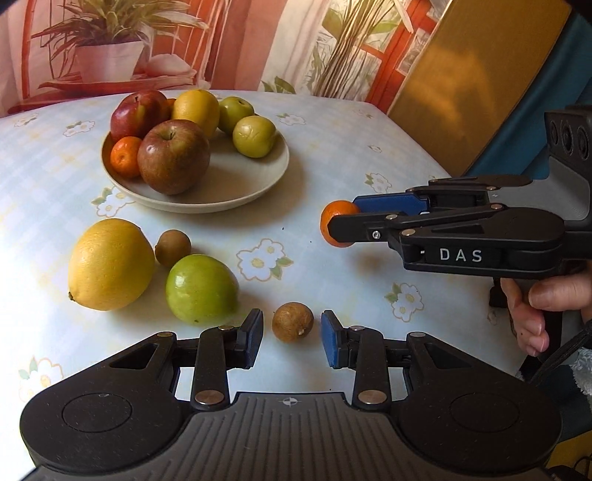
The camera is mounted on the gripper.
Looking at the image, the kiwi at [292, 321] is positioned relative to the beige plate at [235, 179] in this vertical direction: down.
Considering only the image's vertical axis, the way the kiwi lies from the orange at [124, 152] is down.
In the photo, the beige plate at [235, 179] appears, relative to the orange at [124, 152], more to the right.
With respect to the kiwi, the orange at [124, 152] is positioned to the left in the frame.
the depth move for the beige plate at [235, 179] to reach the kiwi, relative to the camera, is closer
